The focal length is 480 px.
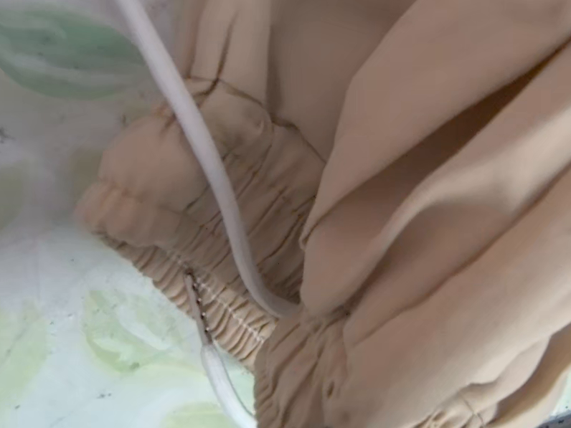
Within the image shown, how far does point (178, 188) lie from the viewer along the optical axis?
12.3 cm

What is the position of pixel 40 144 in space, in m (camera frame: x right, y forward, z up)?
(-0.059, 0.127, 0.016)

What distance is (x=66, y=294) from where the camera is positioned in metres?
0.141

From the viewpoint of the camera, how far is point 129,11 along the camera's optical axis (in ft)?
0.403

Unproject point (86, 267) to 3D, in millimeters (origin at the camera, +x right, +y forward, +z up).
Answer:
(-52, 140, -13)

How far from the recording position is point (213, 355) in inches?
6.35

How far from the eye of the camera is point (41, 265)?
136mm

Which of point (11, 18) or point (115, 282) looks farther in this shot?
point (115, 282)

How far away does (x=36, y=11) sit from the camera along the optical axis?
0.118 m

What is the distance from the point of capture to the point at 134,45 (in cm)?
12.6

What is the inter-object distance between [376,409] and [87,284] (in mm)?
90

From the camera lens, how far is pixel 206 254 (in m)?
0.131

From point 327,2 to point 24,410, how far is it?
5.21 inches

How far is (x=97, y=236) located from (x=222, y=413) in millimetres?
73

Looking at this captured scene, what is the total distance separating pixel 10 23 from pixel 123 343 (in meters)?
0.084

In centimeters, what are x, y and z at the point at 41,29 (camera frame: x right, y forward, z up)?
(-5.6, 11.9, 4.1)

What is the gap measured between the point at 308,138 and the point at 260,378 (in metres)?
0.060

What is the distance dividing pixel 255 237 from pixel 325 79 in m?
0.044

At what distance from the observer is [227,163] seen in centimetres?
12.8
